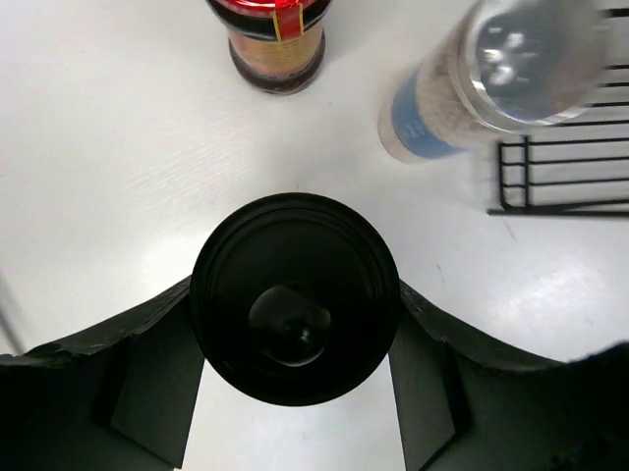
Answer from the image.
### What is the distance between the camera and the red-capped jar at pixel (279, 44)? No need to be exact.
Roughly 20 centimetres from the viewpoint.

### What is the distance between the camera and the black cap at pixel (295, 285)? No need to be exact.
Roughly 11 centimetres from the viewpoint.

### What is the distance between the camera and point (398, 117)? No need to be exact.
Roughly 24 centimetres from the viewpoint.

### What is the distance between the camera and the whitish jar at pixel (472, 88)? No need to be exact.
Roughly 15 centimetres from the viewpoint.

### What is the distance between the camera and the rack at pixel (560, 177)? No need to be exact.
Roughly 31 centimetres from the viewpoint.

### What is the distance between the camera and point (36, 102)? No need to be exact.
Roughly 28 centimetres from the viewpoint.

